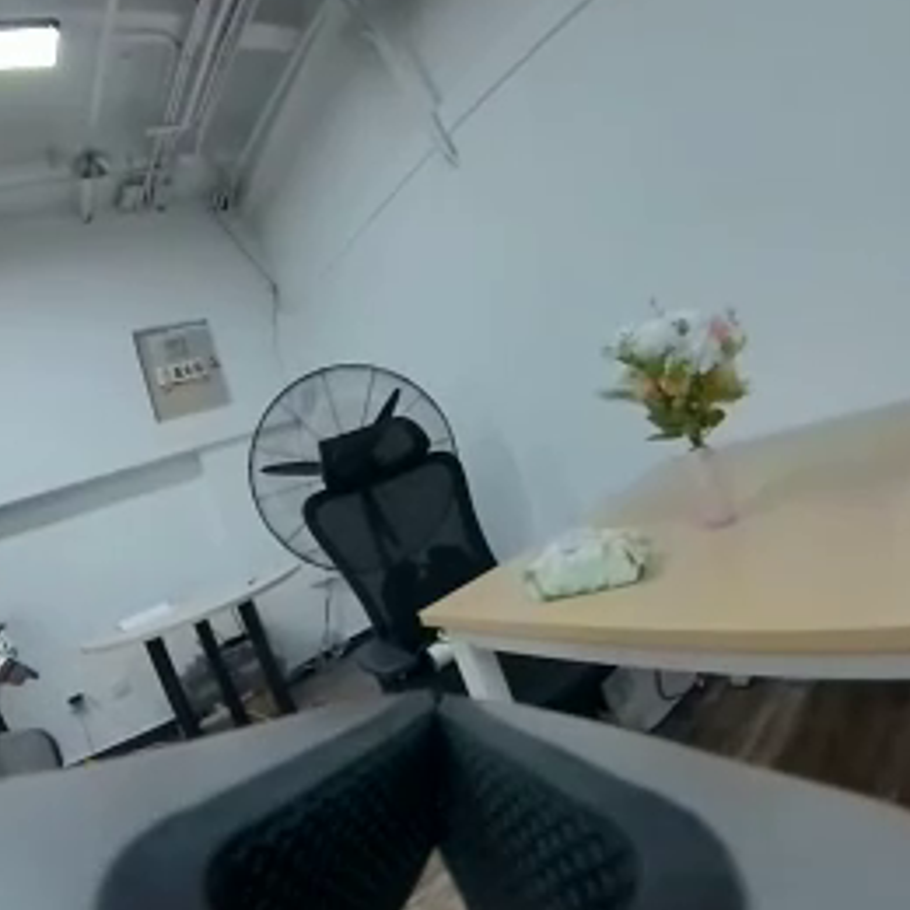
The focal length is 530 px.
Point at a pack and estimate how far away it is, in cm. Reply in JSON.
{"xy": [582, 565], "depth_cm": 70.3}
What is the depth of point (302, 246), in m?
2.809
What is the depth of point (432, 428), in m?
1.932
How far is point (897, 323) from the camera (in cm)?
99.4
